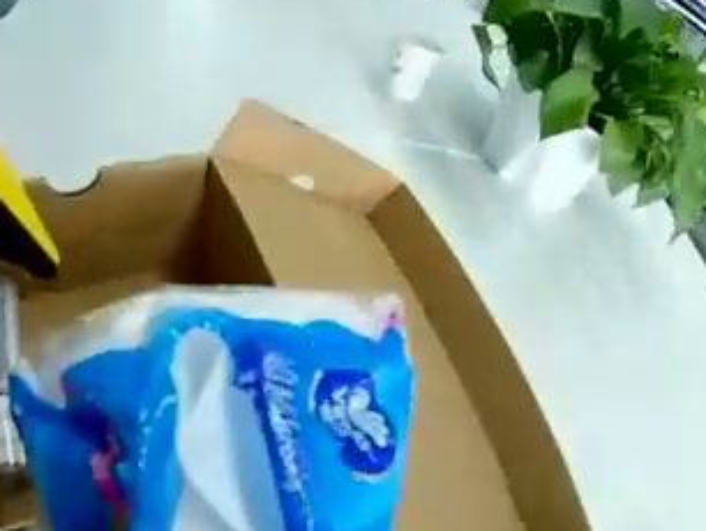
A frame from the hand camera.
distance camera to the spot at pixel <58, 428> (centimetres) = 7.6
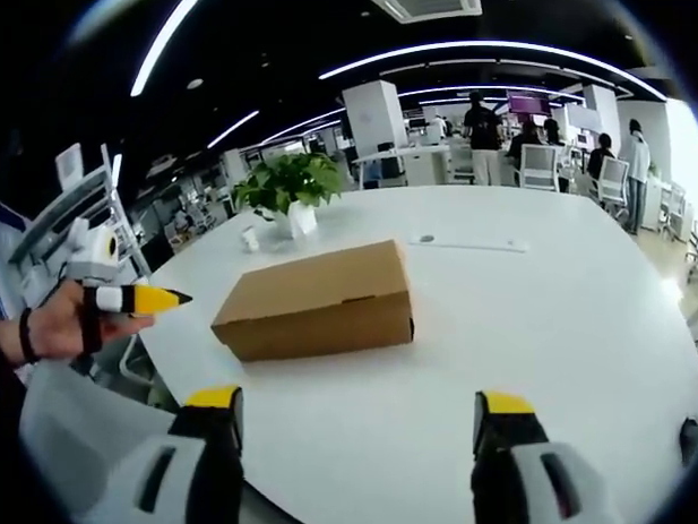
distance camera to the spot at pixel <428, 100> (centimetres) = 502.6
